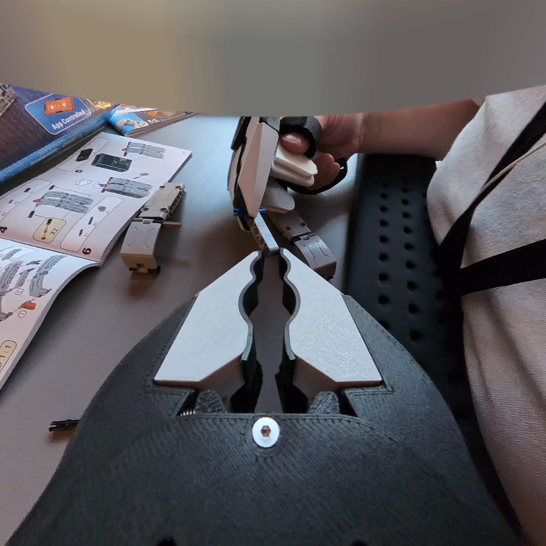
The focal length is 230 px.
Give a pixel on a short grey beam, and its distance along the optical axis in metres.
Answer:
(264, 233), 0.145 metres

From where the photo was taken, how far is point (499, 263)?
14.0 centimetres

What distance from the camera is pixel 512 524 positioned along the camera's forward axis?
116mm

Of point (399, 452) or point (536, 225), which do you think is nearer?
point (399, 452)

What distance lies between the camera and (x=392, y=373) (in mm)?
66

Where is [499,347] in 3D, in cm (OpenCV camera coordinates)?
(13.9, 4.5, 14.0)

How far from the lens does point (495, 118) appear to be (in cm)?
17.9

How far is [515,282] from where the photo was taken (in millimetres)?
130

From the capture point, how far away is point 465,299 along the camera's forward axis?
17.7cm

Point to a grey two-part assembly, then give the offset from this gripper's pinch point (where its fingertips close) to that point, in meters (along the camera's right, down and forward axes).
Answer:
[148,233], offset (-0.103, -0.018, 0.037)

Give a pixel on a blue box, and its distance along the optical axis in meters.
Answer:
[38,124], 0.221 meters

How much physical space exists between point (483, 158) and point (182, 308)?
0.800ft

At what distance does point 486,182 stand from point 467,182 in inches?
0.94

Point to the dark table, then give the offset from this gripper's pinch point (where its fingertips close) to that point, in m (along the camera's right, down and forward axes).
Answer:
(97, 325), offset (-0.131, 0.053, 0.019)

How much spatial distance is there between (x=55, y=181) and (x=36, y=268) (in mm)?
126

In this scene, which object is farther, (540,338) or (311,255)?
(311,255)

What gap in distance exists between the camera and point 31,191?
22.6 cm

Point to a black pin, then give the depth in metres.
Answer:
(62,425), 0.134 metres

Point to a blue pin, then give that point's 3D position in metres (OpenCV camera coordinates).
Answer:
(236, 211), at (-0.025, -0.042, 0.156)

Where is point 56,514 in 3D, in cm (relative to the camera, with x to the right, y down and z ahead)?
(-4.0, 4.5, 4.3)

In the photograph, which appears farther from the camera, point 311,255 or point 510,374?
point 311,255

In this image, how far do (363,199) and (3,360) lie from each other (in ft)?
1.040

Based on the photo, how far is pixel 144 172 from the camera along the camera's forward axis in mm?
265
